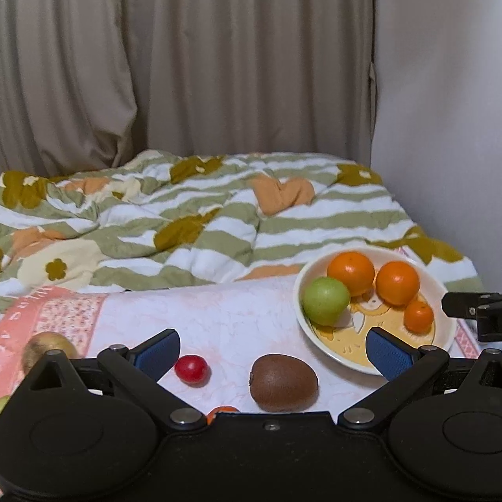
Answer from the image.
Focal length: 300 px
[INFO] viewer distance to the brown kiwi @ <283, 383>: 24.4 centimeters
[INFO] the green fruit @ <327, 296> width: 4.6 centimeters
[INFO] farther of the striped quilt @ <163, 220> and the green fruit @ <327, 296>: the striped quilt
